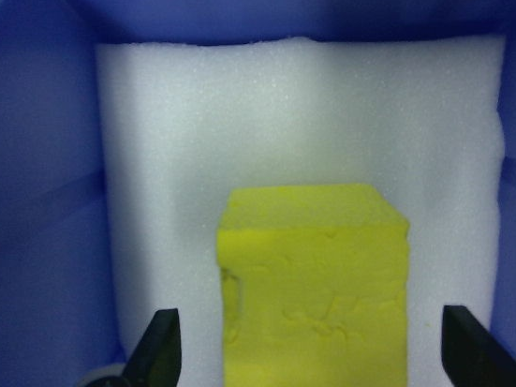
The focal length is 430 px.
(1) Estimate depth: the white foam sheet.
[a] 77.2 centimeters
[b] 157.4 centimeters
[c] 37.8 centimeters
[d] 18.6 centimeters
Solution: d
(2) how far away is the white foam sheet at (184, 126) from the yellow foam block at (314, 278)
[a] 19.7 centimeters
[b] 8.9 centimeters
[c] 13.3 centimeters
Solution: b
